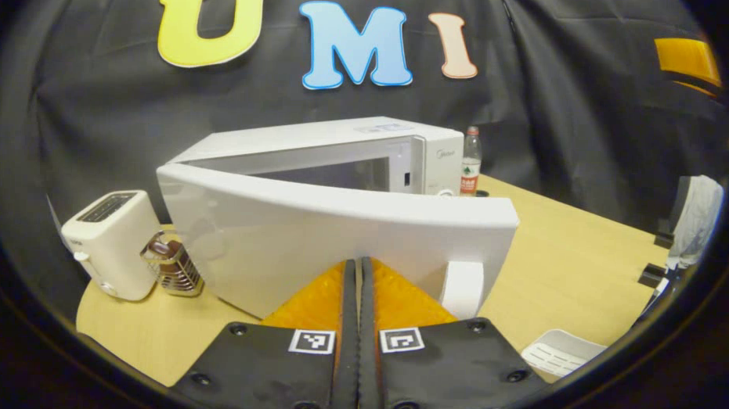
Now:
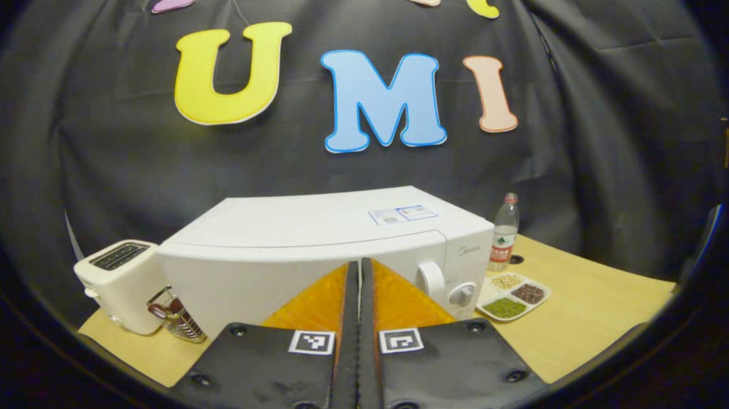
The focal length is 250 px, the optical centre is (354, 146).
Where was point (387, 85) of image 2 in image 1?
[360, 32]
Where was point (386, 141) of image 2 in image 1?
[358, 80]
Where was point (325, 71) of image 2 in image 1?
[303, 18]
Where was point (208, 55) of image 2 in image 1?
[192, 6]
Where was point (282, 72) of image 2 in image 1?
[264, 18]
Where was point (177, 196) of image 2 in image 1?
[159, 141]
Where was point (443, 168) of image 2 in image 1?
[410, 107]
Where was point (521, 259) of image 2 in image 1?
[486, 193]
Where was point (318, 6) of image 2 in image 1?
out of view
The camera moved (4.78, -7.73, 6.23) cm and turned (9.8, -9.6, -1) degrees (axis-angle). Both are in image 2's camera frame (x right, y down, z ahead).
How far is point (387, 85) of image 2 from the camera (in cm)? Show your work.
Match in image 1: (360, 32)
Lens distortion: too large to triangulate
Depth ≈ 68.6 cm
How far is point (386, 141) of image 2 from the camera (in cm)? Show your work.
Match in image 1: (358, 80)
Lens distortion: too large to triangulate
Depth ≈ 67.3 cm
